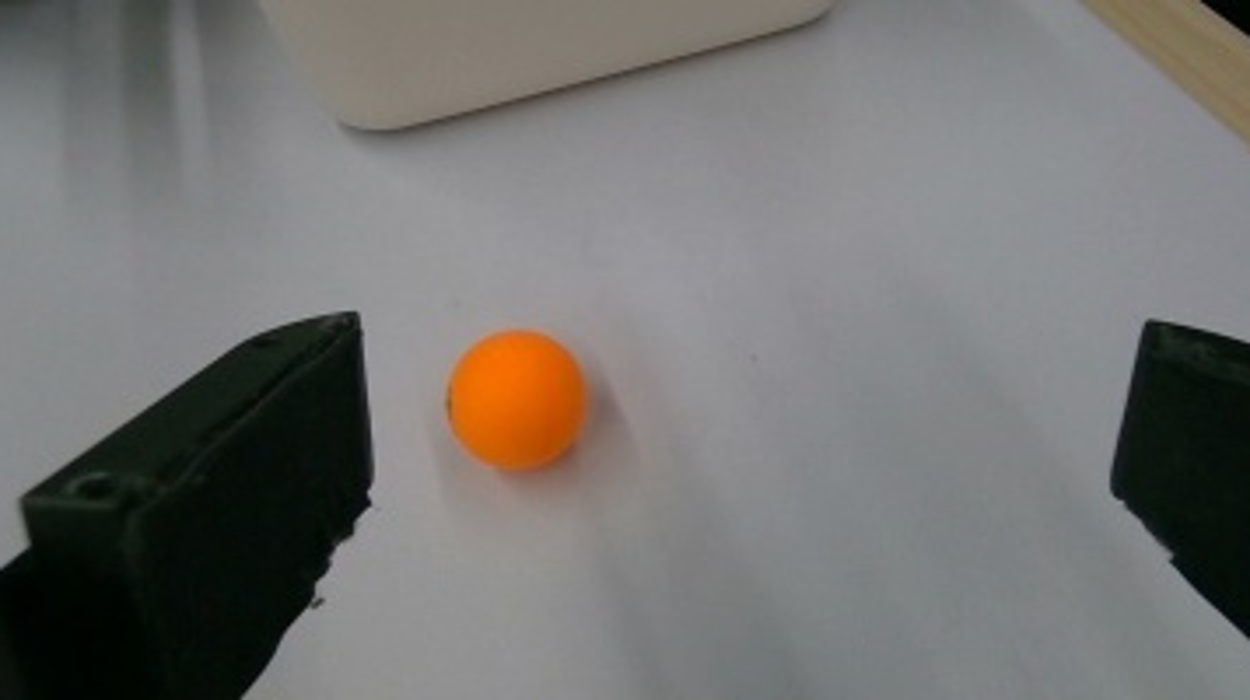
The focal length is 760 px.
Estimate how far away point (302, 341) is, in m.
0.070
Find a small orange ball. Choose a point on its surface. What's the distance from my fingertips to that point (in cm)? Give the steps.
Where the fingertips would meet: at (724, 324), depth ≈ 11.2 cm
Small orange ball: at (519, 386), depth ≈ 20.7 cm
Ahead = object depth − fingertip depth = 20.7 − 11.2 = 9.5 cm
Right of the fingertips ≈ -4.8 cm
Down from the fingertips ≈ 2.3 cm
Straight-line distance = √(ahead² + right² + down²) = √(9.5² + (-4.8)² + 2.3²) = 10.9 cm
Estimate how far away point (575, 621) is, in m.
0.206
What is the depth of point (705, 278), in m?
0.273
